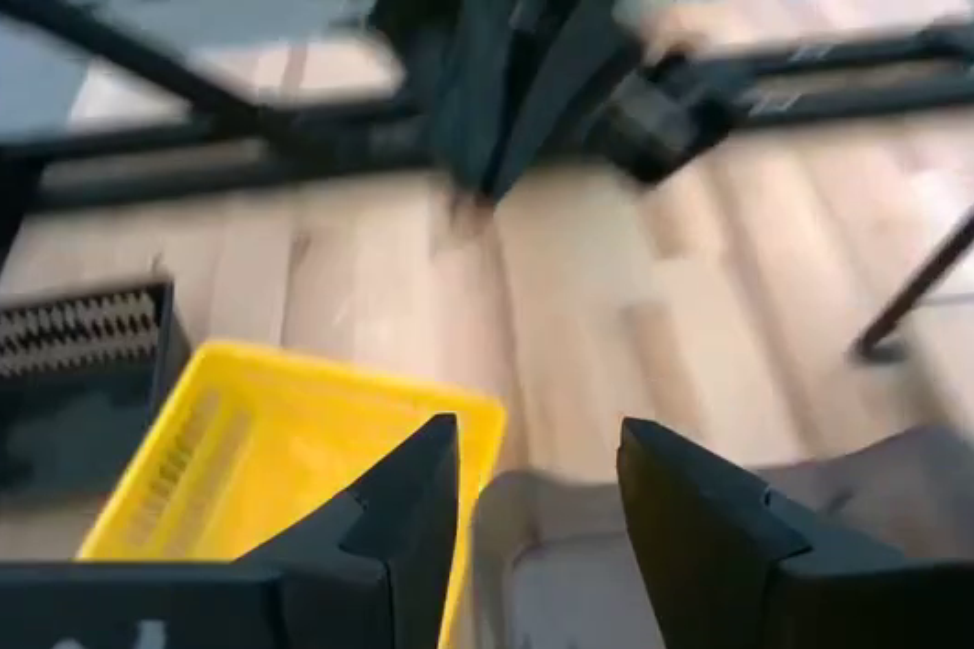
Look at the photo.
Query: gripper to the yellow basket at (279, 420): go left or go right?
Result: left
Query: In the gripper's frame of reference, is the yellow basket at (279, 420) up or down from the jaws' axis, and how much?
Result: 0.095 m down
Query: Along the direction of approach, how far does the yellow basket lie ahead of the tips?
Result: 0.176 m
